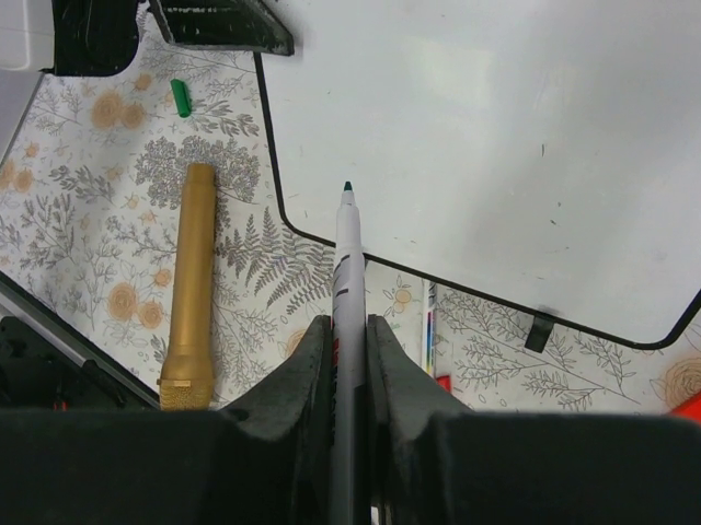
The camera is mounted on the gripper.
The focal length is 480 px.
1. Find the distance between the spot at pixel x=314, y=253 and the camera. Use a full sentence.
The spot at pixel x=314, y=253 has a depth from the camera of 0.423 m.
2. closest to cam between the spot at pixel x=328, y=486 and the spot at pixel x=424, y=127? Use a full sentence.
Comparing the spot at pixel x=328, y=486 and the spot at pixel x=424, y=127, the smaller distance from the camera belongs to the spot at pixel x=328, y=486.
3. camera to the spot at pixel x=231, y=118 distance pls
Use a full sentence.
Measured from the camera, the spot at pixel x=231, y=118 is 0.473 m away.
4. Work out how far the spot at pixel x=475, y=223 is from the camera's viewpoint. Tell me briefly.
The depth of the spot at pixel x=475, y=223 is 0.306 m.
